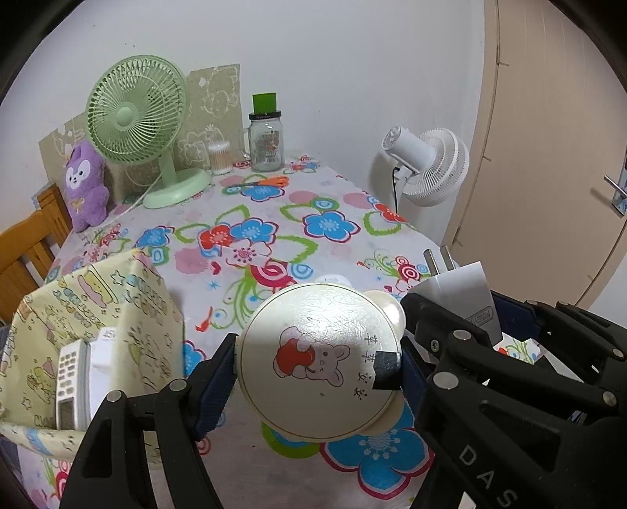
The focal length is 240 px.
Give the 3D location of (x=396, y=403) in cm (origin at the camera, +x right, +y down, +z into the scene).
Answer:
(3.7, 6.0, 9.5)

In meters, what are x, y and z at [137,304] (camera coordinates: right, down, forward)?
(-0.119, 0.021, 0.128)

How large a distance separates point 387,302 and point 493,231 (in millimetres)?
1193

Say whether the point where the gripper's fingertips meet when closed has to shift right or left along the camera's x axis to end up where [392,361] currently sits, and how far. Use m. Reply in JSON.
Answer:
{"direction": "right", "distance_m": 0.034}

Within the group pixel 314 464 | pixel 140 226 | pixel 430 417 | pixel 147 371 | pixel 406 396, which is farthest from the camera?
pixel 140 226

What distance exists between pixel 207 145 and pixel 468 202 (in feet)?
3.91

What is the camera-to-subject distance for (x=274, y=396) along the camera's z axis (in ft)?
0.30

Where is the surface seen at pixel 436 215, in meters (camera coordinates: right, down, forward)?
(0.657, -0.315, 1.169)

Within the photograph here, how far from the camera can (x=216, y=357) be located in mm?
91

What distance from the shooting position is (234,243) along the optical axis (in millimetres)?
317

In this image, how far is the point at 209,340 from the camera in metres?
0.21

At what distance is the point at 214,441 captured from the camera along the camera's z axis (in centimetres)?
14.2

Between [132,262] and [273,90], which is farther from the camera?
[273,90]

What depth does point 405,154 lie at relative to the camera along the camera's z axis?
0.62 metres

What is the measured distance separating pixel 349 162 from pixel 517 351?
0.74 metres

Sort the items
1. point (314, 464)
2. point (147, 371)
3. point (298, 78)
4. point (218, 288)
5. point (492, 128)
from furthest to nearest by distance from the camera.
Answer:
point (492, 128), point (298, 78), point (218, 288), point (314, 464), point (147, 371)

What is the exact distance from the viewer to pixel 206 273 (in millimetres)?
274

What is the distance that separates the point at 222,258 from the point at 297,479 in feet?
0.85

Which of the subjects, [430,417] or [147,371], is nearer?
[430,417]

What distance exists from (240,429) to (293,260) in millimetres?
198

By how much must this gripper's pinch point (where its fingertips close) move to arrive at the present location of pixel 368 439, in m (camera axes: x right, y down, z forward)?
(0.041, 0.091, 0.018)

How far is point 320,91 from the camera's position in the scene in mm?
544

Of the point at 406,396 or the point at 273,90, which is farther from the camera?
the point at 273,90

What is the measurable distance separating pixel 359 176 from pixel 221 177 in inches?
19.71

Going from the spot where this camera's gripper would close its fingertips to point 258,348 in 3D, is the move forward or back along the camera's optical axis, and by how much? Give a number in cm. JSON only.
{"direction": "back", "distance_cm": 3.2}

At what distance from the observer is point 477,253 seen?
108.3cm

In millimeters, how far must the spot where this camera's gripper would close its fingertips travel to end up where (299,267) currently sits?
157
